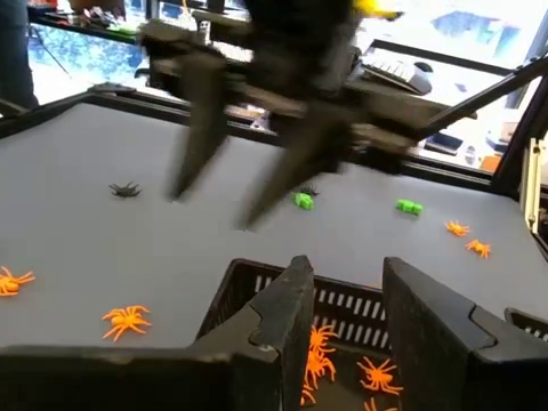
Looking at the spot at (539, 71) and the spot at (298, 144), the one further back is the spot at (539, 71).
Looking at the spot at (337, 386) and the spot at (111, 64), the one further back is the spot at (111, 64).
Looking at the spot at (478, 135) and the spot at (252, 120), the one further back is the spot at (478, 135).
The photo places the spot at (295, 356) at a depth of seven centimetres.
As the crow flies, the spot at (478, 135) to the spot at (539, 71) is two hundred ninety-seven centimetres.
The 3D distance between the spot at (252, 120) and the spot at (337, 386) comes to fifty centimetres.
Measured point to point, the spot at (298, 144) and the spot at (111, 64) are three hundred forty-two centimetres apart.
